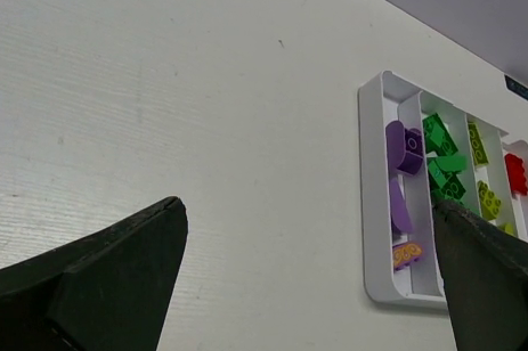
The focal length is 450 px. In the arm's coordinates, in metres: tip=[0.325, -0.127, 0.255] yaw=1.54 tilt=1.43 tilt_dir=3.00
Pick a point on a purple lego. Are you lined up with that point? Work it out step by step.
Purple lego: pixel (405, 150)
Going straight down, the gripper lands at: (112, 312)
Offset right in the picture ≈ 0.258 m
Offset up in the picture ≈ 0.196 m
Picture right, in the arm's axes = (cos(yaw), sin(yaw)) = (cos(1.54), sin(1.54)) = (0.031, 1.000)
Picture up, in the arm's axes = (-sin(yaw), cos(yaw)) = (-1.000, 0.031)
Move = offset right · picture right + offset up · picture up = 0.258 · (0.031, 1.000) + 0.196 · (-1.000, 0.031) = (-0.188, 0.264) m
Goal = tip + move = (0.325, -0.127) + (-0.188, 0.264) = (0.137, 0.137) m
Length of the move = √((-0.188)² + 0.264²) = 0.324 m
Lined up (within 0.02 m)? 0.324 ≥ 0.02, so no
